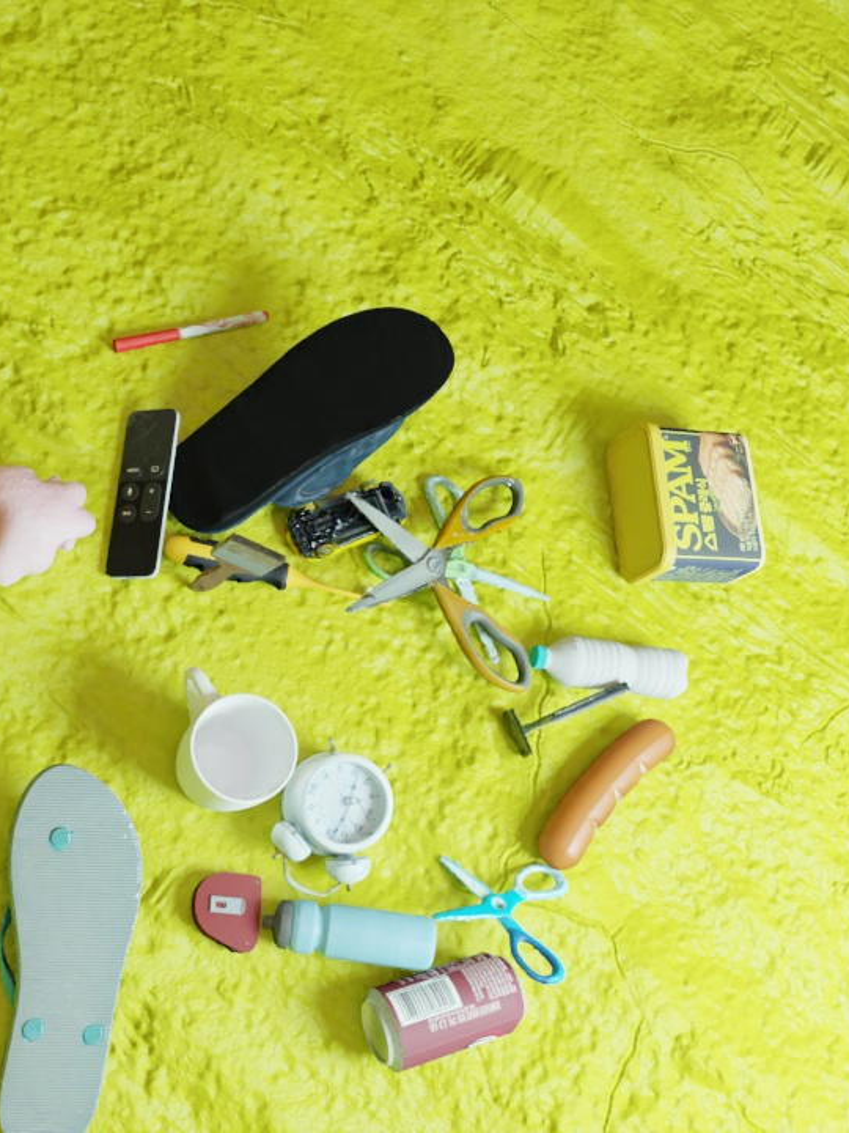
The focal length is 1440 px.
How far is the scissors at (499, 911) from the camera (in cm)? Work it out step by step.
Edges: (440, 857), (560, 982)
True span across the line of sight ≈ 13.5 cm
Span in pixels = √((560 − 440)² + (982 − 857)²) = 173 px
Distance = focal length × true span ÷ span in pixels = 1440 × 13.5 ÷ 173 = 112.4 cm
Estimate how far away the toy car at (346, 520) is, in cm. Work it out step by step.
Edges: (291, 539), (403, 497)
True span across the line of sight ≈ 10.0 cm
Span in pixels = √((403 − 291)² + (539 − 497)²) = 120 px
Distance = focal length × true span ÷ span in pixels = 1440 × 10.0 ÷ 120 = 120.0 cm
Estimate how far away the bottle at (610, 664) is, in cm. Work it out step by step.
Edges: (529, 656), (687, 676)
True span across the line of sight ≈ 13.5 cm
Span in pixels = √((687 − 529)² + (676 − 656)²) = 159 px
Distance = focal length × true span ÷ span in pixels = 1440 × 13.5 ÷ 159 = 122.3 cm
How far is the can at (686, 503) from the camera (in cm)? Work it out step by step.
Edges: (610, 501), (757, 501)
True span across the line of sight ≈ 13.0 cm
Span in pixels = 757 − 610 = 147 px
Distance = focal length × true span ÷ span in pixels = 1440 × 13.0 ÷ 147 = 127.3 cm
